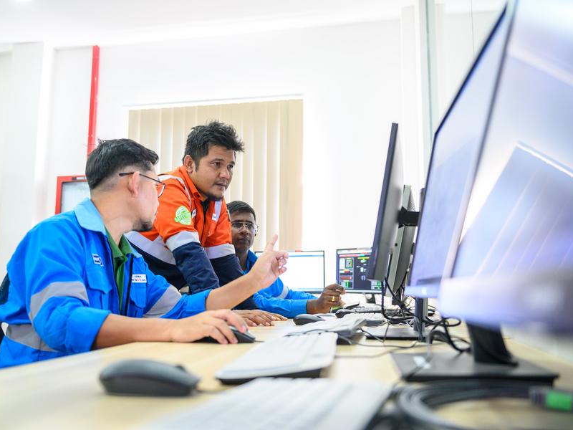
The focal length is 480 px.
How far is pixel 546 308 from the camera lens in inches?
14.6

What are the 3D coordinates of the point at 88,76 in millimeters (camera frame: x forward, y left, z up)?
(4826, 2013, 1408)

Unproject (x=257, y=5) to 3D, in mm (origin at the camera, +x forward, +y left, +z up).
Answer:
(4081, 249, 1798)

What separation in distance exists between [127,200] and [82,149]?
3.59 metres

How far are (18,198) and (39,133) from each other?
2.17 feet

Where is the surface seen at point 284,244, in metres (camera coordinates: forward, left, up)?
(4.27, 0.02, -0.26)

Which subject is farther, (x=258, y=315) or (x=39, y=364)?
(x=258, y=315)

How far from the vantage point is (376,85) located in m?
4.28

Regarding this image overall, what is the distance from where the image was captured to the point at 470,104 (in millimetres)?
720

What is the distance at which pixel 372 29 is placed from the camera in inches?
171

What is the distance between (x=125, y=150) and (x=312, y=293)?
2.39 meters

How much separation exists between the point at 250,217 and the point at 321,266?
3.09 feet

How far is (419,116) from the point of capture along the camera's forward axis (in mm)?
3919

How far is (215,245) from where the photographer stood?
7.37 feet

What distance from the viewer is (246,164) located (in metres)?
4.42

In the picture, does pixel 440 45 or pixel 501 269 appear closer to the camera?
pixel 501 269

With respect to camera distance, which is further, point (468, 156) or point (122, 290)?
point (122, 290)

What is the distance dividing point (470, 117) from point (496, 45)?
15 cm

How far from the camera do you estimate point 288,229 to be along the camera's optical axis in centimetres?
427

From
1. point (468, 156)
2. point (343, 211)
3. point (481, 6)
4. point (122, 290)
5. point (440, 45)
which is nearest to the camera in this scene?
point (468, 156)

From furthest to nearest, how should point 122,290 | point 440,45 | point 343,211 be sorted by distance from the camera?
point 343,211
point 440,45
point 122,290

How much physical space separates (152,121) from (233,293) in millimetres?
3511

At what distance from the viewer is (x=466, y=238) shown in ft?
2.47
